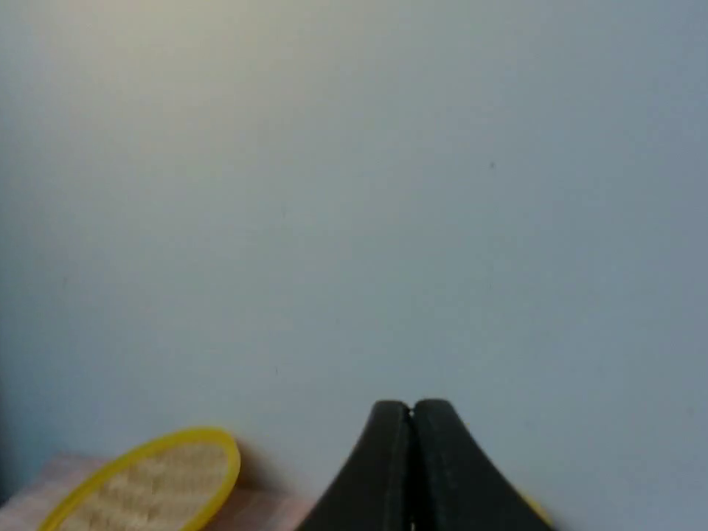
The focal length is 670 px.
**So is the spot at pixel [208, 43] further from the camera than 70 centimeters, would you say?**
No.

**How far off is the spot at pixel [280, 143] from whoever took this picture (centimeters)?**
48.9 centimeters.

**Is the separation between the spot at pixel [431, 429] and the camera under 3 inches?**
No.

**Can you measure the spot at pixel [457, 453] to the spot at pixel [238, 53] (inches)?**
17.3 inches.

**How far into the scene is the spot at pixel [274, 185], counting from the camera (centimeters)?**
50.0 centimeters.

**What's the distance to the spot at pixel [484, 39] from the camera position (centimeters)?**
40.8 centimeters.

